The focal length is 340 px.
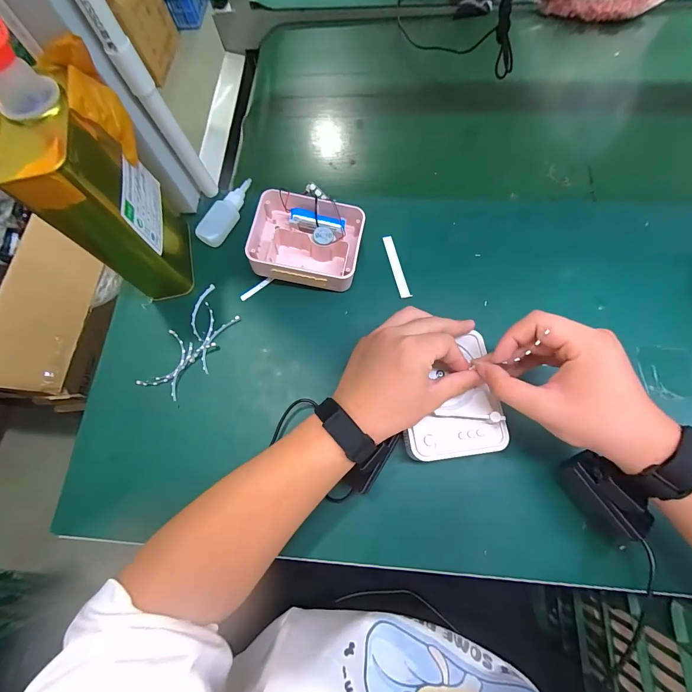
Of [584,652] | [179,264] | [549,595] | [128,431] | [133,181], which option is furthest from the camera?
[549,595]

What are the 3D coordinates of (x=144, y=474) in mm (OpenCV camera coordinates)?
(-230, 146, 388)

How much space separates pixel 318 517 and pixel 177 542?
0.127 metres

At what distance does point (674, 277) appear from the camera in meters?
0.397

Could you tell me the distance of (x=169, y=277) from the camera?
41.4 centimetres

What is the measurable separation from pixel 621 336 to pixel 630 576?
246mm

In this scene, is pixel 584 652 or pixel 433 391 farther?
pixel 584 652

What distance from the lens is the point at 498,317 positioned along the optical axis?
411 mm

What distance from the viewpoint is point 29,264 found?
0.877 meters

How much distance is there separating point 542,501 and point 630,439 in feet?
0.436

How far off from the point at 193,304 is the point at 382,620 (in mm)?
413

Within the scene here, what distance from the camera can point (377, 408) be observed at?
0.294 m

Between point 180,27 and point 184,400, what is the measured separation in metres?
2.058

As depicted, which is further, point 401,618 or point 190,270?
point 190,270

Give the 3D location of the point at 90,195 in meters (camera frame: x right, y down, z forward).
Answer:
(-0.210, -0.124, 0.279)

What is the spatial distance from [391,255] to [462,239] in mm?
96

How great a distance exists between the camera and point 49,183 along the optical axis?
0.838 feet

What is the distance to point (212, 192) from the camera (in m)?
0.463

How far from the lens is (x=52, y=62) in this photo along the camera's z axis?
0.282 m

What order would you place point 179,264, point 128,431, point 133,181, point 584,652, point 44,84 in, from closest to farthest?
point 44,84
point 133,181
point 128,431
point 179,264
point 584,652

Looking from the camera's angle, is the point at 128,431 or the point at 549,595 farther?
the point at 549,595

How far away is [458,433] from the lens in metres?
0.335

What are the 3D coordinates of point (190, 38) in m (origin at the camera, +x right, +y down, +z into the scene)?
(-0.717, -1.417, 1.566)
